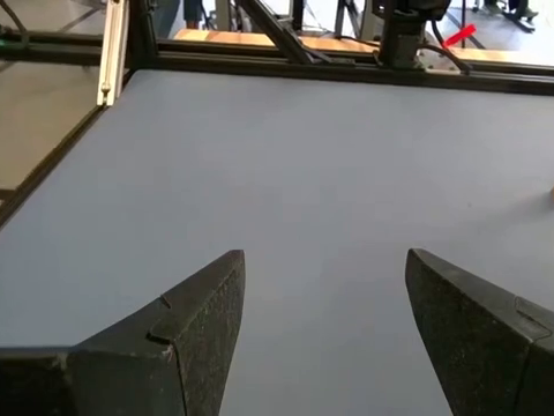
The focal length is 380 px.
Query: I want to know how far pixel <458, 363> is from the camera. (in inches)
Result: approx. 3.1 inches
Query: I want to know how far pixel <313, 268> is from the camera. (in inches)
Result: approx. 10.8 inches
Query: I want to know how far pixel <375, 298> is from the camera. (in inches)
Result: approx. 10.0 inches
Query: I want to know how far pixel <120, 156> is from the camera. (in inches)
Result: approx. 14.8 inches
